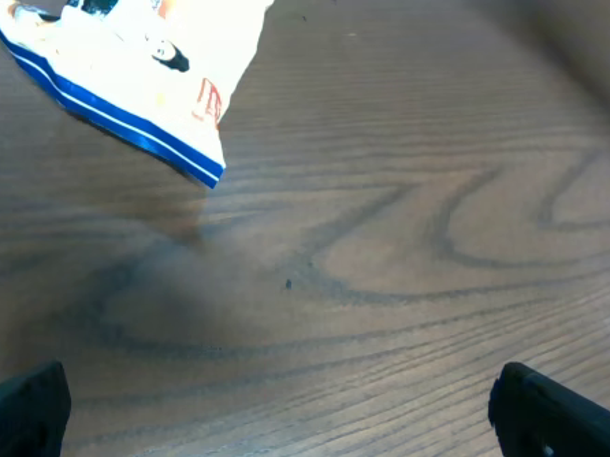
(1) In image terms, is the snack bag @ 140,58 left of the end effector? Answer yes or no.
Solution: yes
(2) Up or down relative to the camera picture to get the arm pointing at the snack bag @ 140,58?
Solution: up
